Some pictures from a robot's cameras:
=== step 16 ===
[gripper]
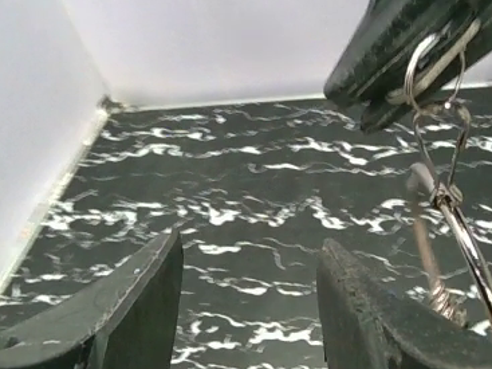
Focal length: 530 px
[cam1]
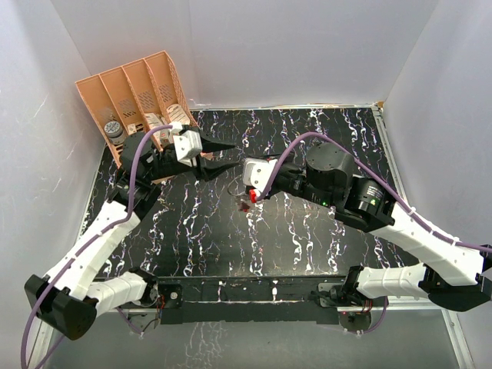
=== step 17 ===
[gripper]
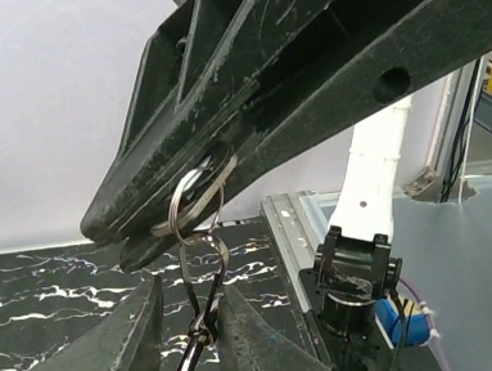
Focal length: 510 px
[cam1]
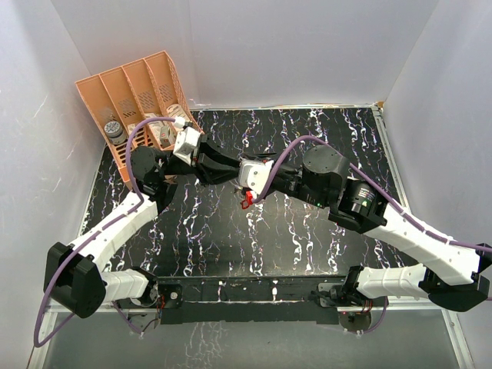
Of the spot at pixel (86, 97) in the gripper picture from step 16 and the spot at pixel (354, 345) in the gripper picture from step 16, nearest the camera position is the spot at pixel (354, 345) in the gripper picture from step 16.
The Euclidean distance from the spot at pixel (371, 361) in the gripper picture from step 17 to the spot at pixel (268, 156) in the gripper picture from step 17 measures 51.2 cm.
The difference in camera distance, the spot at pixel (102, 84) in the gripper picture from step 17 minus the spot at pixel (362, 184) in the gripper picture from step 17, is 16.6 cm.
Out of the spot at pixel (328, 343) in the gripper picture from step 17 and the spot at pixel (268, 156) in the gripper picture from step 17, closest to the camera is the spot at pixel (268, 156) in the gripper picture from step 17.
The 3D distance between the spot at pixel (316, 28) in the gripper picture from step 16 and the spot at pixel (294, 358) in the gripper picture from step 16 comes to 47.7 cm.
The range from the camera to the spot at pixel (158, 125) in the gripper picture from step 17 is 13.3 cm.
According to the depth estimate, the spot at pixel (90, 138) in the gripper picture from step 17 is 72.9 cm from the camera.
